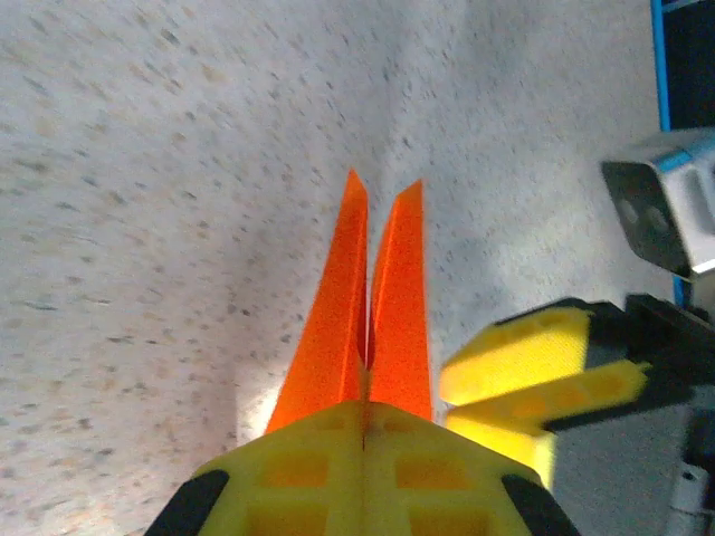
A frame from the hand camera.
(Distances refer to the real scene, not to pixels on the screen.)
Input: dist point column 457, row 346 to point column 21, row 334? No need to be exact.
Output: Somewhere around 20 cm.
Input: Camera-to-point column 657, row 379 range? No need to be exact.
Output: Maybe 12 cm.
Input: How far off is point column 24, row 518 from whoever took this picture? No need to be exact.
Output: It's about 12 cm away.
